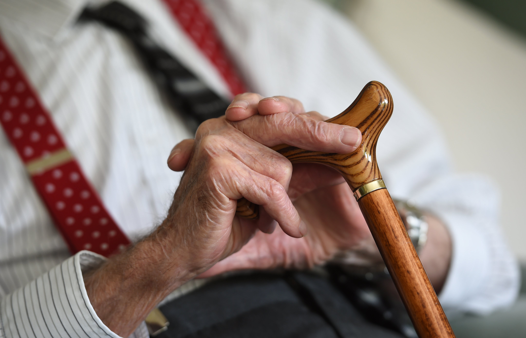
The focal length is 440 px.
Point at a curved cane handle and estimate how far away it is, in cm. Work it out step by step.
Position in the image: (355, 161)
Endpoints: (248, 218), (392, 105)
Apparent size = sqrt((392 - 248)^2 + (218 - 105)^2) = 183 px
Physical size ≈ 12.6 cm
Depth = focal length * physical size / apparent size = 440 * 12.6 / 183 = 30.3 cm
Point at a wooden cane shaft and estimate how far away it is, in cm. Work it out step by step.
Position in the image: (377, 207)
Endpoints: (337, 117), (432, 336)
Apparent size = sqrt((432 - 337)^2 + (336 - 117)^2) = 239 px
Physical size ≈ 16.1 cm
Depth = focal length * physical size / apparent size = 440 * 16.1 / 239 = 29.6 cm
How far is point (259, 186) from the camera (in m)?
0.303
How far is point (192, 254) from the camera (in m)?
0.313
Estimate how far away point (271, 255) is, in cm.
42.0
